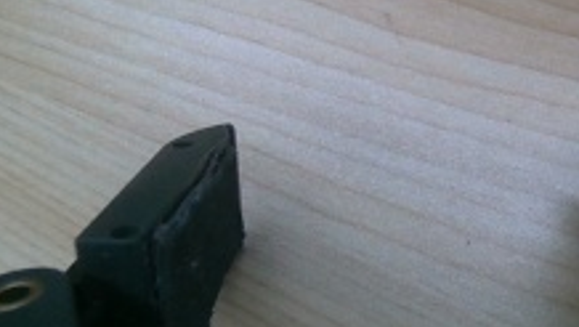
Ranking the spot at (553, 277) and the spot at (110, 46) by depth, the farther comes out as the spot at (110, 46).
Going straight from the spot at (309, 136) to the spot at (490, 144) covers 0.036 m.
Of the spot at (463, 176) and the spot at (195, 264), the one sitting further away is the spot at (463, 176).
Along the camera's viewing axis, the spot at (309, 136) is 0.117 m out.
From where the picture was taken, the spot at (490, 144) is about 0.111 m away.
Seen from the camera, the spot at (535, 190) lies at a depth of 0.106 m.
